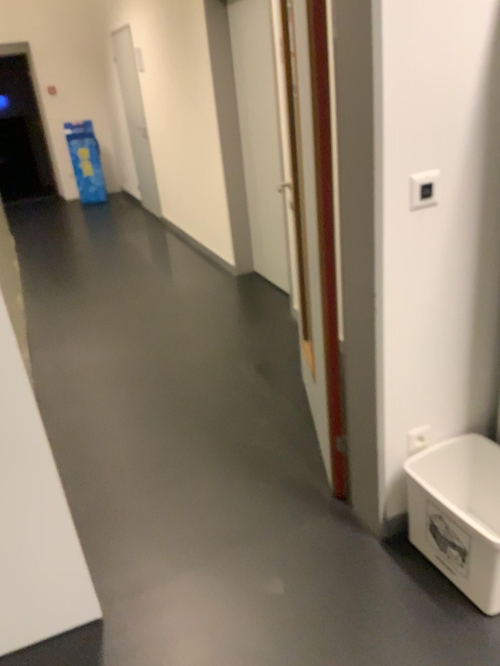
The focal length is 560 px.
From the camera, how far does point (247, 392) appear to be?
2.83m

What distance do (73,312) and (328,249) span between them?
9.06ft

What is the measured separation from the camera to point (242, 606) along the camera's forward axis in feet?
5.59

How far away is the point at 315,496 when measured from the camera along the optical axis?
6.90 ft

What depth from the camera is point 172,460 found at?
239 centimetres

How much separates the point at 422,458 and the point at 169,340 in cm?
196

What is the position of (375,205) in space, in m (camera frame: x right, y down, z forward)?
(0.32, -0.31, 1.43)

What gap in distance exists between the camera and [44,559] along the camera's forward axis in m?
1.60

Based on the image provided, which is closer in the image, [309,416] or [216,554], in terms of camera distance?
[216,554]

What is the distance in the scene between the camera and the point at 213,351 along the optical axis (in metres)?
3.28

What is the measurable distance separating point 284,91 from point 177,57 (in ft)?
10.2

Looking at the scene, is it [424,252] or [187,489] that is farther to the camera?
[187,489]

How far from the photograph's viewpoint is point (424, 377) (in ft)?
5.83

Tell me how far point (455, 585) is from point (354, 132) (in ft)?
4.32

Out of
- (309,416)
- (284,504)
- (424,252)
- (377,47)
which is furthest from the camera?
(309,416)

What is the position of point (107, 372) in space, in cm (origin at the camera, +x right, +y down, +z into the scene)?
(-80, 26, 316)

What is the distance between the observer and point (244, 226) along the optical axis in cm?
435

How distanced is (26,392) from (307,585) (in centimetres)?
103

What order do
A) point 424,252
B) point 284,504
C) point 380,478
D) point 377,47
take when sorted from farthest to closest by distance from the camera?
point 284,504
point 380,478
point 424,252
point 377,47

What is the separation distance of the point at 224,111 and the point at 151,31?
158 cm

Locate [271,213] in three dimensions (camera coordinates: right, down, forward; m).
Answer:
(0.16, -0.80, 3.98)

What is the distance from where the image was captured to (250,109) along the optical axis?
150 inches

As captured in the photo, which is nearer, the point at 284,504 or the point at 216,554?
the point at 216,554
